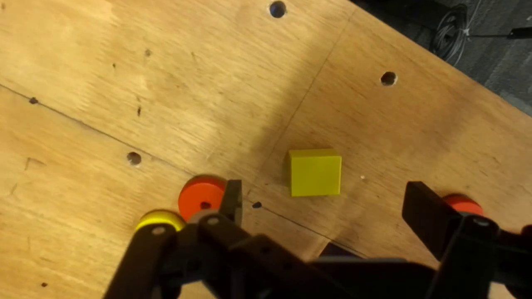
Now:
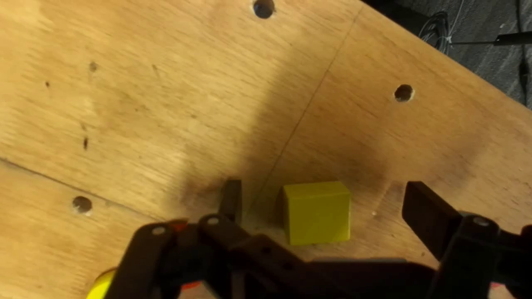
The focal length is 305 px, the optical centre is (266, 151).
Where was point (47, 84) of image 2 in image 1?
[114, 65]
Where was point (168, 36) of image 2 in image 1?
[204, 30]
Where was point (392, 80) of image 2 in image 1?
[379, 68]
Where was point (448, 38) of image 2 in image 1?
[465, 30]
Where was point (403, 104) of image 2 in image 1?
[388, 87]
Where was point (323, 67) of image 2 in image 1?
[323, 56]
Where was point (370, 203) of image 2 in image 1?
[359, 168]
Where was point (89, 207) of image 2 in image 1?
[139, 161]
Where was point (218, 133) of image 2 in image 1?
[239, 106]
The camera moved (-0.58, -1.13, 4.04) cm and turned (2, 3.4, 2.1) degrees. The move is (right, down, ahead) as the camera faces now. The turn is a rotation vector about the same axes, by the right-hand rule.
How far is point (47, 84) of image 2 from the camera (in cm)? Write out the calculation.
Same point in image 1: (114, 65)
Lens distortion: small
With the camera's turn undone = (114, 65) rotated by (-2, -3.4, -2.1) degrees = (89, 80)
Disparity in x = 89 - 47 = 42 px
Pixels from centre = 89 - 266 = -177 px
Depth = (focal length × move right - pixels from centre × move ahead) / disparity = (305 × (-0.58) - (-177) × 4.04) / 42 = (-176.9 - (-715.08)) / 42 = 538.18 / 42 = 12.8 cm
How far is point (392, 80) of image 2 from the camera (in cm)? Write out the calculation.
Same point in image 1: (379, 68)
Lens distortion: small
With the camera's turn undone = (379, 68) rotated by (-2, -3.4, -2.1) degrees = (355, 77)
Disparity in x = 355 - 392 = -37 px
Pixels from centre = 355 - 266 = 89 px
Depth = (focal length × move right - pixels from centre × move ahead) / disparity = (305 × (-0.58) - 89 × 4.04) / (-37) = (-176.9 - 359.56) / (-37) = -536.46 / (-37) = 14.5 cm
